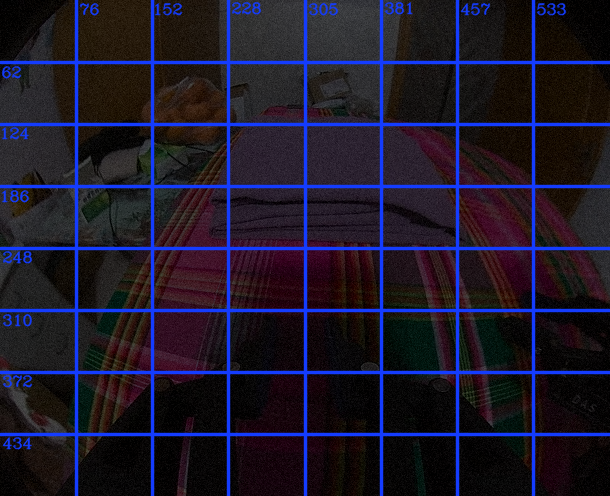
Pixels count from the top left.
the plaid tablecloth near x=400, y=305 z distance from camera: 5.6 in.
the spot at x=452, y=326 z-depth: 5.1 in.
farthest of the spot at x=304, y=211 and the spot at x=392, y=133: The spot at x=392, y=133.
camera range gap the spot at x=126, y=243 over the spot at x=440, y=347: 9.0 in.
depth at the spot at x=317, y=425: 3.8 in.
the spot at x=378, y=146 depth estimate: 8.1 in.
